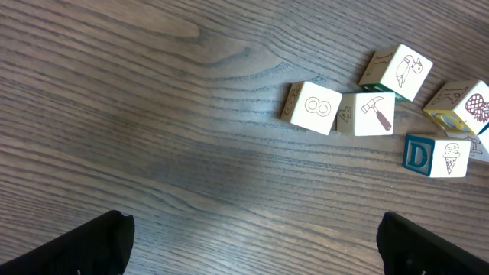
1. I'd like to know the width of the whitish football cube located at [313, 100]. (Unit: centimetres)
3.6
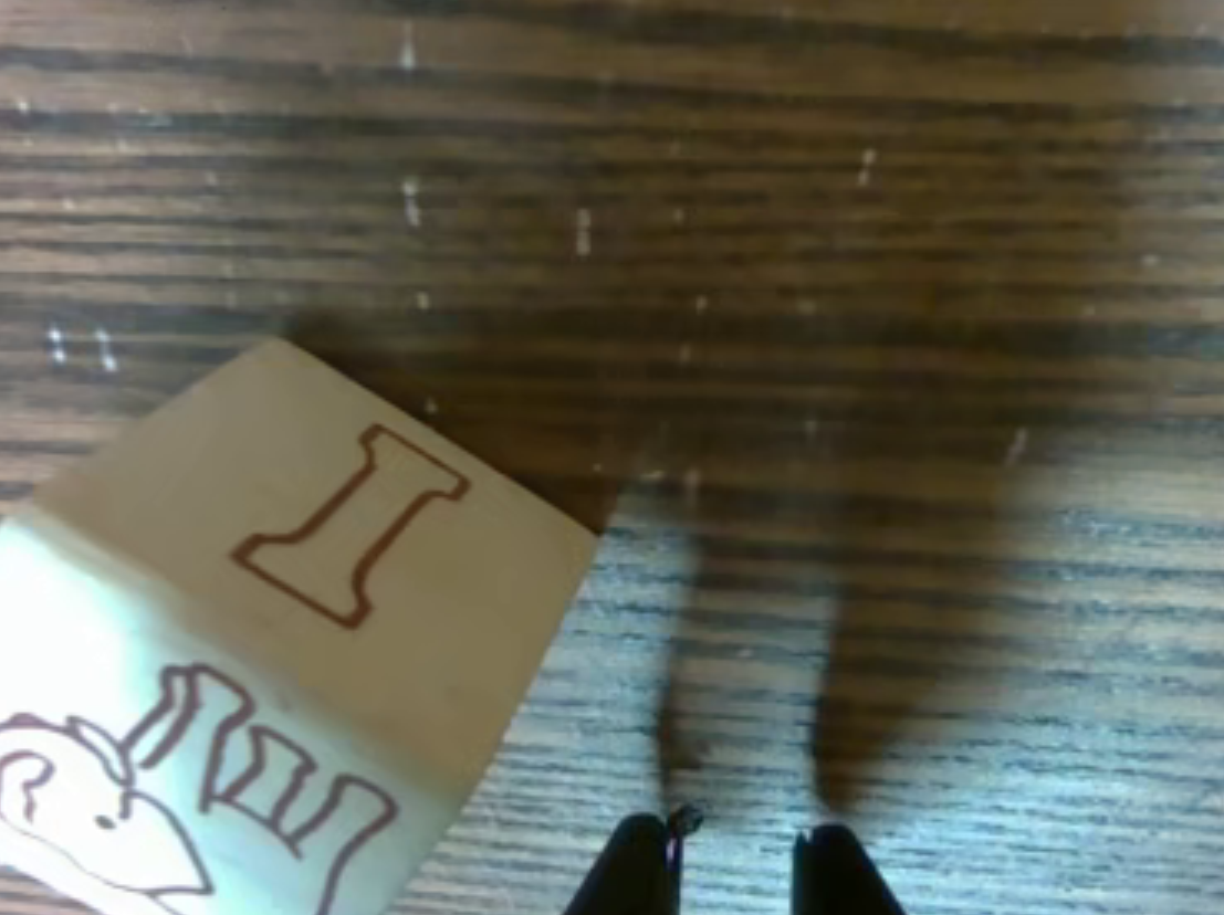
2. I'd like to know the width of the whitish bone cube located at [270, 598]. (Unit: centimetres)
3.0
